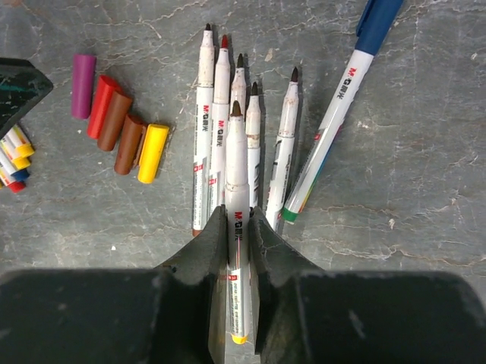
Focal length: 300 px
> Now find how far the blue cap seen at (x=380, y=13) is from the stubby purple plastic pen cap seen at (x=83, y=62). Use inches. Round it.
Approximately 7in
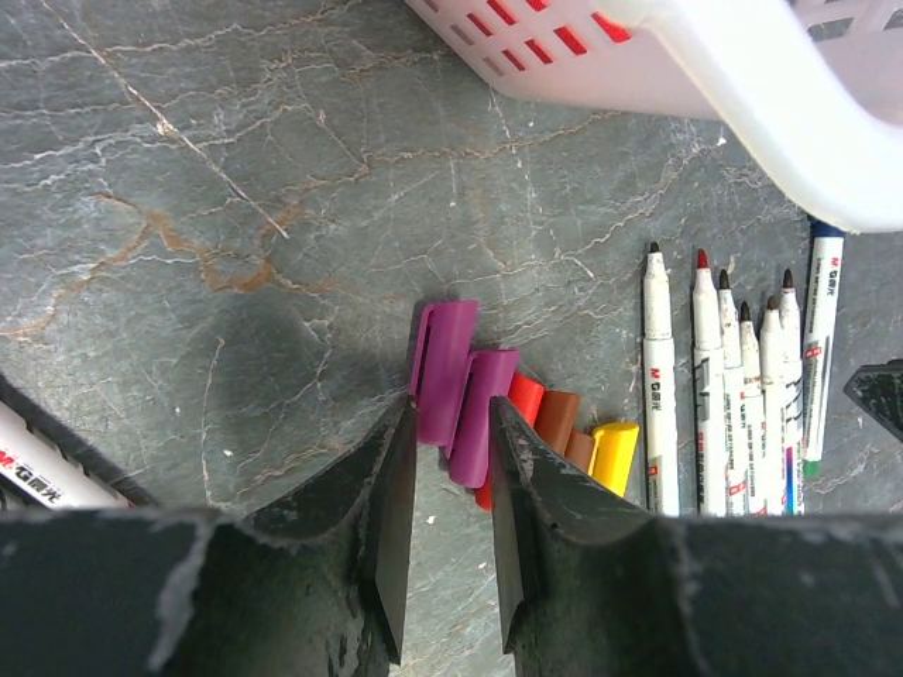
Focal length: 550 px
> Now find how far the white basket seen at (x=741, y=62) is from the stubby purple plastic pen cap seen at (x=446, y=323). Use inches. Round it.
Approximately 4in
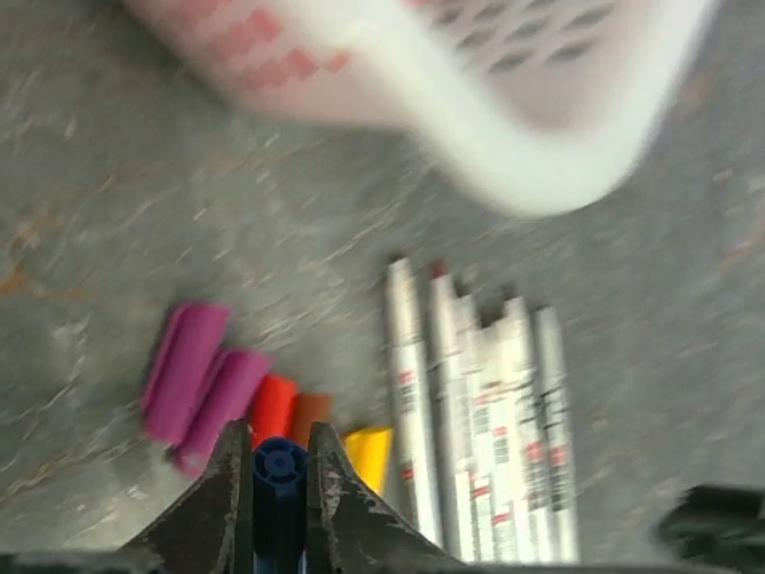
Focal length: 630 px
> Now find how far the yellow cap seen at (x=368, y=444) is from the blue cap seen at (x=281, y=460). Use inches. Round it.
Approximately 4in
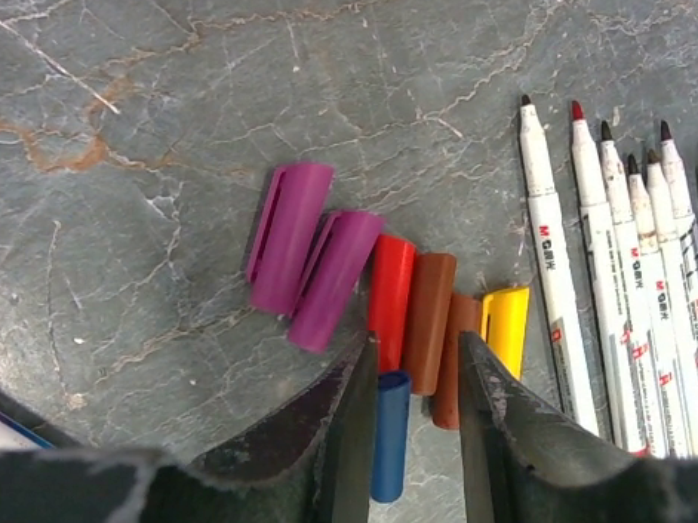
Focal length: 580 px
> Now find how far the yellow cap seen at (x=503, y=307) is from the magenta cap seen at (x=349, y=234). Use inches. Round it.
Approximately 2in
